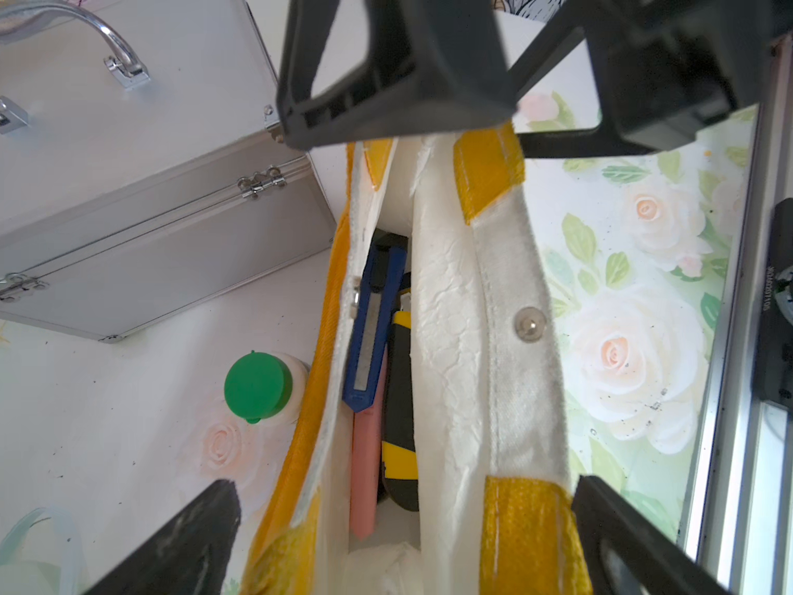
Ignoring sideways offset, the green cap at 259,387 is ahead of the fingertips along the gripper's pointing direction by 11.8 centimeters.
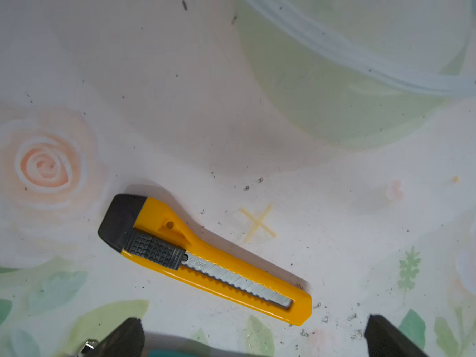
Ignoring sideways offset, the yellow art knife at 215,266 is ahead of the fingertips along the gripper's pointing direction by 6.1 centimeters.
